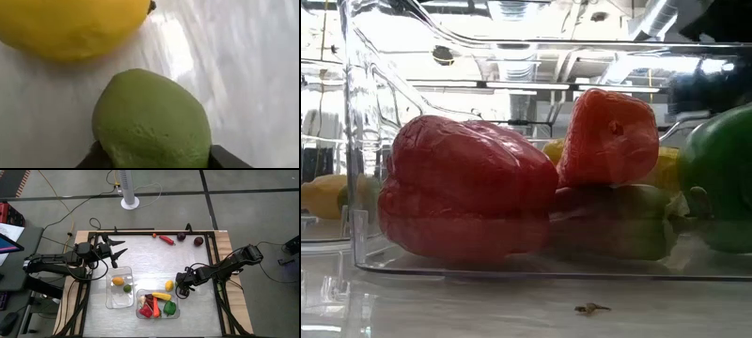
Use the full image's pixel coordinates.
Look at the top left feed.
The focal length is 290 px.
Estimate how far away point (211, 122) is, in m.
0.13
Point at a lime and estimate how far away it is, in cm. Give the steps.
Position in the image: (152, 144)
Opposite edges: (112, 162), (209, 126)
Size in pixels = √((209 - 112)² + (162 - 126)²) = 103 px
Physical size ≈ 3.5 cm
Distance = focal length · physical size / size in pixels = 290 · 3.5 / 103 = 9.9 cm
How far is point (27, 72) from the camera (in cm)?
13.2
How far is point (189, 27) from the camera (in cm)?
13.4
